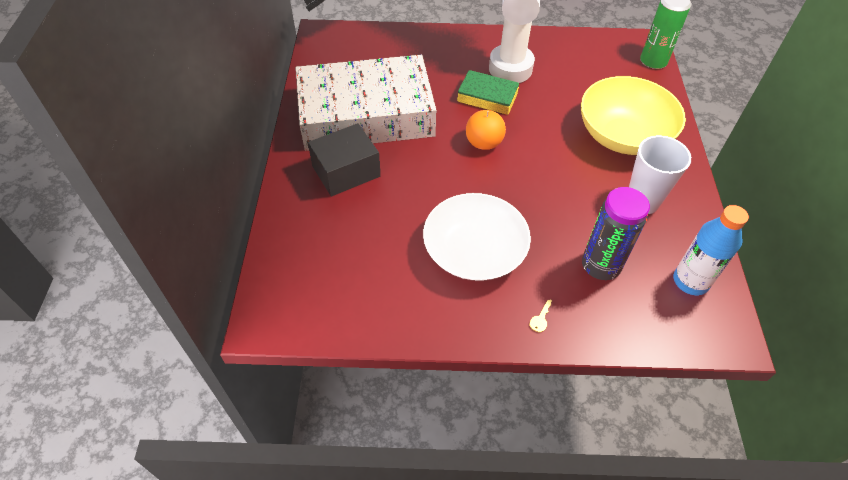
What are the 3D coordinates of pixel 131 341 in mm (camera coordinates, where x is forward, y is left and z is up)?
(1549, 724, -251)

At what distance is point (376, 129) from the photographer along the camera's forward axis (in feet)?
3.462

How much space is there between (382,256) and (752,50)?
1931mm

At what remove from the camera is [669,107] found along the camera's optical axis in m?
1.087

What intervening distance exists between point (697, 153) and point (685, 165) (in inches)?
6.95

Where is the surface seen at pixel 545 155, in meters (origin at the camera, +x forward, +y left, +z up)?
(1.069, -0.207, 0.144)

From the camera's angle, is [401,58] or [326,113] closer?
[326,113]

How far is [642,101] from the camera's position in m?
1.117

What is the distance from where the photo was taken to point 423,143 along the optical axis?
42.61 inches

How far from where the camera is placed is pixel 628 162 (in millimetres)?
1062

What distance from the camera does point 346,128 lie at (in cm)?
101.9

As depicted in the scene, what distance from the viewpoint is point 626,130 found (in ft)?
3.612

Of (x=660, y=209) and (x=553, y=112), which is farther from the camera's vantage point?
(x=553, y=112)

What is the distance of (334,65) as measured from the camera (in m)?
1.105

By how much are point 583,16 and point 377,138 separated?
1.594 m

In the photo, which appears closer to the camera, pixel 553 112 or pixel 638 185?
pixel 638 185

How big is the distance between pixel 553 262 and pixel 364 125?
384mm
